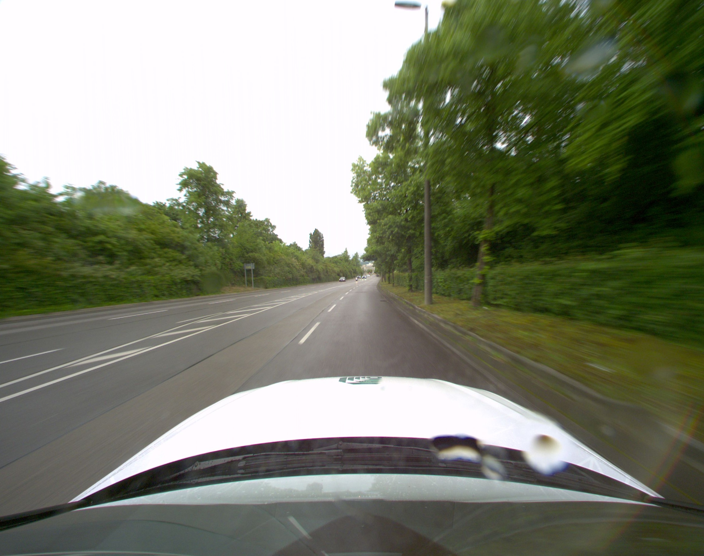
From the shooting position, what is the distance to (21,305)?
10.4 meters

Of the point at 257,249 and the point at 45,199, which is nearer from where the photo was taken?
the point at 45,199

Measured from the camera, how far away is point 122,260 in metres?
15.5

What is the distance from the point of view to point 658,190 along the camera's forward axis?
7043 mm

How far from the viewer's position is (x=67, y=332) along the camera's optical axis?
24.4 ft

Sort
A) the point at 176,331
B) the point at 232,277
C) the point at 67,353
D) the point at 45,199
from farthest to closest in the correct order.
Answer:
the point at 232,277 → the point at 45,199 → the point at 176,331 → the point at 67,353

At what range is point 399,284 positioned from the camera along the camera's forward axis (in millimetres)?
28072

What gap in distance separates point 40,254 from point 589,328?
64.0 ft

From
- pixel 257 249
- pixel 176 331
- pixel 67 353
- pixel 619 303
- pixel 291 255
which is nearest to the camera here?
pixel 619 303

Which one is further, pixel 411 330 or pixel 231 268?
pixel 231 268

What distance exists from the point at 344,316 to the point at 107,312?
10.8m

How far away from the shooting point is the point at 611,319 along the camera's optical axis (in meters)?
4.32

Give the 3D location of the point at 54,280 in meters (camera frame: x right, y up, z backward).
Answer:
(-13.46, -0.18, -11.73)

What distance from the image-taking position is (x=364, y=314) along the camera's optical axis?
1095 cm

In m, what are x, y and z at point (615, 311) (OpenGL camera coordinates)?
(4.02, -0.54, -4.09)

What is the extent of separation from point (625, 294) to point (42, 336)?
12822 mm

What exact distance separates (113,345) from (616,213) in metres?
15.1

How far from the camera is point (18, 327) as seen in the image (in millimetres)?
8148

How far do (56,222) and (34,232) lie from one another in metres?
2.70

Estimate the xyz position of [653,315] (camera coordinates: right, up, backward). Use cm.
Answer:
(392, -50, -348)

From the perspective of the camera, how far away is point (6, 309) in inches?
394

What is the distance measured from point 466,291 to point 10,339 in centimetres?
1321

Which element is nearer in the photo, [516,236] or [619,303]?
[619,303]
